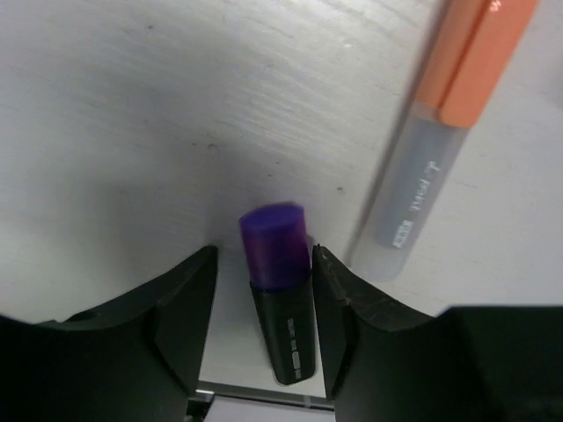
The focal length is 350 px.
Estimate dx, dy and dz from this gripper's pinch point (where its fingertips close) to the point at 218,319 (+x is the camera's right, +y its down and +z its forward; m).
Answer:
(-0.023, 0.036, 0.023)

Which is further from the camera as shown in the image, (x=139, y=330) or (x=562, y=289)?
(x=562, y=289)

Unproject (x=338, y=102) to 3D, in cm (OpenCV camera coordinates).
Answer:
(2.3, -4.1, 12.5)

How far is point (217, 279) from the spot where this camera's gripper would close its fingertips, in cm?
2.7

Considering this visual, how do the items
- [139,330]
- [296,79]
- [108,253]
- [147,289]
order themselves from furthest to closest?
[108,253]
[296,79]
[147,289]
[139,330]

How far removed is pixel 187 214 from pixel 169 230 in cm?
1.1

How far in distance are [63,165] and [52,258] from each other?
44 millimetres

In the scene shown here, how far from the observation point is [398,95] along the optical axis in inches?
4.96

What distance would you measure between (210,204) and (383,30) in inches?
3.48

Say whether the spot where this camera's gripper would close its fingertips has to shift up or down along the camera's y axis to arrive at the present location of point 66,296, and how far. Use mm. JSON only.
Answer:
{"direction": "down", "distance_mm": 21}

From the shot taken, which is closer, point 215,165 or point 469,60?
point 469,60

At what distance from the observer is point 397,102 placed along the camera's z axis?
0.127m

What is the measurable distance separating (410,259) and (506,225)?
48mm

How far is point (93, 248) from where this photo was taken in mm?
144

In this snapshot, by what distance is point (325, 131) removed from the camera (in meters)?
0.130

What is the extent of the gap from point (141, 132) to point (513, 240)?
17.7 cm

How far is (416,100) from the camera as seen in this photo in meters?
0.120

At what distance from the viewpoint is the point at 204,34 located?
109 millimetres

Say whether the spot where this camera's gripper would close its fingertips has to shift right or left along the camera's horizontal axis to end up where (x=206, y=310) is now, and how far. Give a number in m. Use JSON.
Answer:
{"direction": "left", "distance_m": 0.021}

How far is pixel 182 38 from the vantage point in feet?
0.358

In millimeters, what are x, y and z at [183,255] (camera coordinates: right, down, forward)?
(-40, 18, 151)

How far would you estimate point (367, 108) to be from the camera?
0.127 meters

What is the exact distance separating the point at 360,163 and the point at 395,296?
0.080 m

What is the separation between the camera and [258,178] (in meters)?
0.137

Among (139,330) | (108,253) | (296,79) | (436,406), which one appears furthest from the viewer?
(108,253)

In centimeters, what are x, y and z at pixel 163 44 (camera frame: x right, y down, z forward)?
(-3.6, -5.4, 10.9)

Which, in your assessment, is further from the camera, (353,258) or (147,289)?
(353,258)
